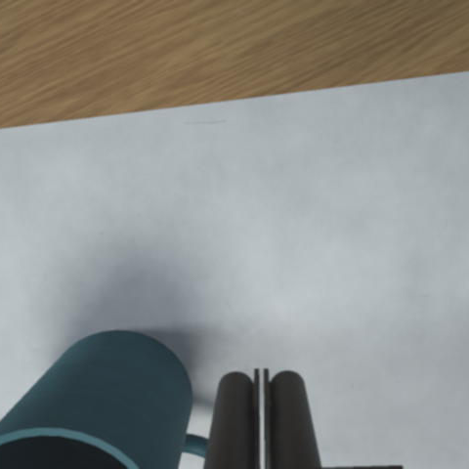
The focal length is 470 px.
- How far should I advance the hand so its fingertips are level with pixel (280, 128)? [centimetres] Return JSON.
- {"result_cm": 15.0}
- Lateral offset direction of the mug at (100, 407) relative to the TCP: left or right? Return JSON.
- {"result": "left"}
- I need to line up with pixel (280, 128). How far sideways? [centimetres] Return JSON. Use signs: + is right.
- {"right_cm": 1.1}
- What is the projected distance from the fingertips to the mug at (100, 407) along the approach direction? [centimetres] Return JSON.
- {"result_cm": 7.1}
